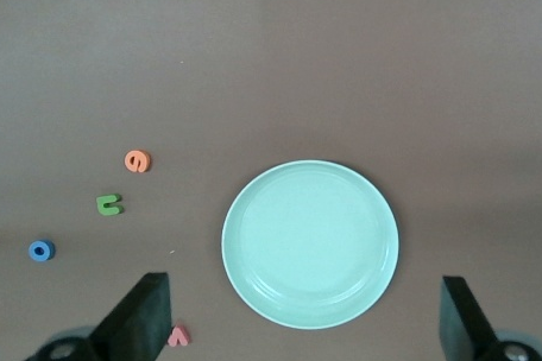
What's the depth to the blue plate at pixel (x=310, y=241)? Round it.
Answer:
53 centimeters
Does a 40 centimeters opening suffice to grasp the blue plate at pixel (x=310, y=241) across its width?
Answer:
yes
